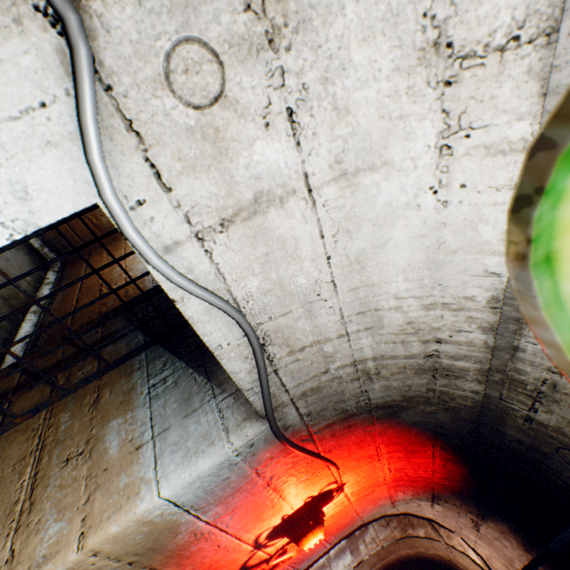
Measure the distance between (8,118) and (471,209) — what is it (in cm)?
100

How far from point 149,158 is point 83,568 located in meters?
1.64

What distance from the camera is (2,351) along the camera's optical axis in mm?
1579

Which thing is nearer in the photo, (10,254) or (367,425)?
(367,425)

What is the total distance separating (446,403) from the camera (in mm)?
1328

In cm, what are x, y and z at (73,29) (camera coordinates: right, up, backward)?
(-36, 43, -48)

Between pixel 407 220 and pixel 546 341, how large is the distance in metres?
0.52

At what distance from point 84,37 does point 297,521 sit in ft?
7.95

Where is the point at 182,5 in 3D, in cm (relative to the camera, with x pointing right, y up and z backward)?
(-19, 51, -52)

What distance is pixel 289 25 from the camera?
55cm

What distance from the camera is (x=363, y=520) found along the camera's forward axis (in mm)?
2568

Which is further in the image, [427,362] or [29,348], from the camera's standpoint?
[29,348]

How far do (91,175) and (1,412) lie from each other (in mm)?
2285

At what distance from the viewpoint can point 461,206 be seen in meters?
0.72

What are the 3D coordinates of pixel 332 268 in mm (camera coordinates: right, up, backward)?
(151, 52, -903)

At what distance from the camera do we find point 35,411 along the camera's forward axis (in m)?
1.78

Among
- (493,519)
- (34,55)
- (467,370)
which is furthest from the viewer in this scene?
(493,519)

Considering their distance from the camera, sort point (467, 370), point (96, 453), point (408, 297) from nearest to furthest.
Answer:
point (408, 297)
point (467, 370)
point (96, 453)

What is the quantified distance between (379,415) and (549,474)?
2.36ft

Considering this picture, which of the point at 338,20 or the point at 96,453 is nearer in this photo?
the point at 338,20

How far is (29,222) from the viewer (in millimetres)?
602

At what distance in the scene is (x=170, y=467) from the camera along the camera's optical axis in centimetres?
127

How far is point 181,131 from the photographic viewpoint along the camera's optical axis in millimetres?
619
